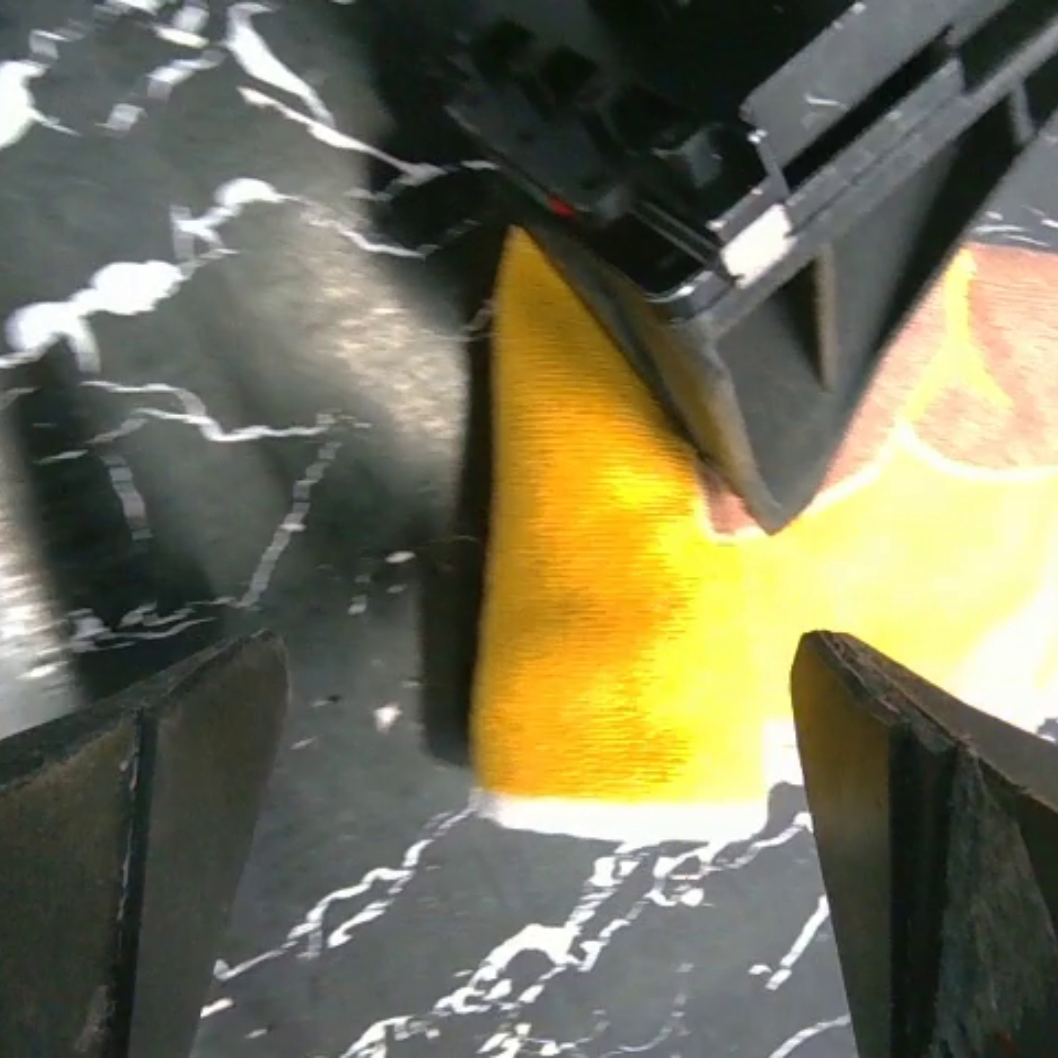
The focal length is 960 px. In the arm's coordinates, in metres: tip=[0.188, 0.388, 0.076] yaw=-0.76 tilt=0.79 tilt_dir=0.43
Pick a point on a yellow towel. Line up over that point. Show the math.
Yellow towel: pixel (942, 560)
Where the gripper would land: (449, 579)
Gap right in the image ~ 0.119 m
Gap up in the image ~ -0.002 m
Image right, in the arm's axes = (cos(yaw), sin(yaw)) = (cos(-0.76), sin(-0.76)) = (0.725, -0.689)
Image up, in the arm's axes = (-sin(yaw), cos(yaw)) = (0.689, 0.725)
Move = gap right * image right + gap up * image up = 0.119 * (0.725, -0.689) + (-0.002) * (0.689, 0.725) = (0.085, -0.083) m
Goal = tip + move = (0.188, 0.388) + (0.085, -0.083) = (0.273, 0.305) m
Length of the move = sqrt(0.085**2 + (-0.083)**2) = 0.119 m
Already lined up (within 0.02 m)? 0.119 >= 0.02, so no
